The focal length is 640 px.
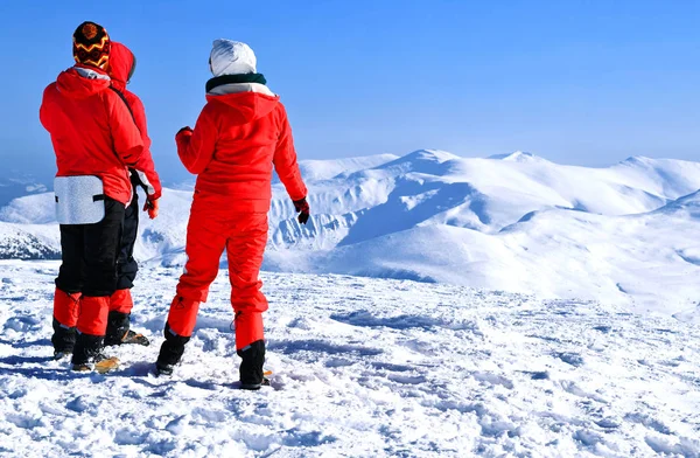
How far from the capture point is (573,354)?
526 cm

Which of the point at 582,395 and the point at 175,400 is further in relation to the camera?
the point at 582,395

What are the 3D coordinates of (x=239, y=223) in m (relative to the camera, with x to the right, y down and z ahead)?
(-0.66, -0.03, 3.82)

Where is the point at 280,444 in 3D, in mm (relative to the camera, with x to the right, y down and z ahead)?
(-320, 991, 2957)

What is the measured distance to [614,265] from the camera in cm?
4531

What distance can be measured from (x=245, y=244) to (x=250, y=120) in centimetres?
74

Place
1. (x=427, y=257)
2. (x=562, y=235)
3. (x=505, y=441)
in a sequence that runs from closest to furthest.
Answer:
(x=505, y=441)
(x=427, y=257)
(x=562, y=235)

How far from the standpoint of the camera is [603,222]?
61.7 m

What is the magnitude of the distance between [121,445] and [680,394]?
12.0ft

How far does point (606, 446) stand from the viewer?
10.4 ft

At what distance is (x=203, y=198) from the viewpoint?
12.5 feet

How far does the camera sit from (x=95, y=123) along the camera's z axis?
3.78 m

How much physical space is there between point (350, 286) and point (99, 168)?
6.79 meters

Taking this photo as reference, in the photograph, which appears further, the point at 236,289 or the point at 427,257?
the point at 427,257

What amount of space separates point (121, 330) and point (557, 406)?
3.02 metres

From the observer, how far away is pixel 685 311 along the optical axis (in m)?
23.5

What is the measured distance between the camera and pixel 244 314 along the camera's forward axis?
3.91 meters

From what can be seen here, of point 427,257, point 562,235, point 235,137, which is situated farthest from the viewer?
point 562,235

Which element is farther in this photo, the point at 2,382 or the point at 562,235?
the point at 562,235

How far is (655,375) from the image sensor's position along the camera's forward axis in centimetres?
487

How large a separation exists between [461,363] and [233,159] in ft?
7.26

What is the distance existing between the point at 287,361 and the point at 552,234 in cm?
5235

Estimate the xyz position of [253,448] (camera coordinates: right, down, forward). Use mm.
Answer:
(-439, 998, 2928)
